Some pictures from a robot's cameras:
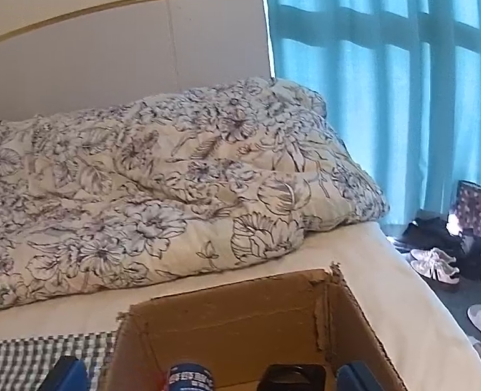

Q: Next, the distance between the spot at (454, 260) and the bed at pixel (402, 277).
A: It comes to 114.5 cm.
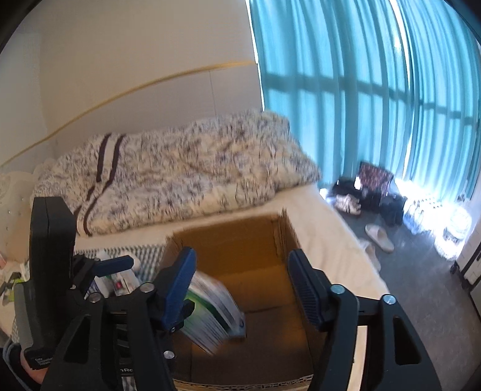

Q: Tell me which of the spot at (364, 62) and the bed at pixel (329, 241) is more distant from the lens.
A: The spot at (364, 62) is deeper.
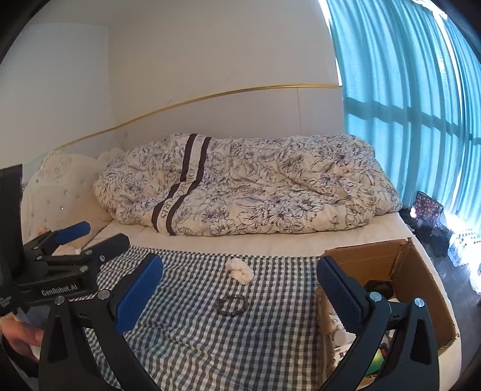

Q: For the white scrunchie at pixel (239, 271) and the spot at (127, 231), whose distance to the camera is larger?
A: The spot at (127, 231), I'd say.
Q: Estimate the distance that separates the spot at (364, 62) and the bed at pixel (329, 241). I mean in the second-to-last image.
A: Close to 163.0 cm.
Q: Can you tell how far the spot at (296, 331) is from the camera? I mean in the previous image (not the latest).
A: It's about 26.7 cm away.
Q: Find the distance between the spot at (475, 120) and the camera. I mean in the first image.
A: I'd say 161.5 cm.
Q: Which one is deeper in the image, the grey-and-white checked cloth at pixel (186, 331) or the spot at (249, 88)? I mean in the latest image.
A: It would be the spot at (249, 88).
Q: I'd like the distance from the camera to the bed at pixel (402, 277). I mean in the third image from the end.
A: Roughly 58.1 cm from the viewpoint.
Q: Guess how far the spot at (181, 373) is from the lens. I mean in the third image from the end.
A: The depth is 38.4 cm.
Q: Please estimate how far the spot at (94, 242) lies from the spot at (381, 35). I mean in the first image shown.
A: roughly 130.7 cm
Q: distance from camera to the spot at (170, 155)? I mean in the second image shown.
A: The depth is 87.3 cm.
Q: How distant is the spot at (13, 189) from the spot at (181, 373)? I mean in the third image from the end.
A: Close to 82.5 cm.
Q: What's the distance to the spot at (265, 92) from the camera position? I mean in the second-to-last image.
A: That's 125.0 cm.
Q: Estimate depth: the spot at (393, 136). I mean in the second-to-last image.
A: It's roughly 137.6 cm from the lens.
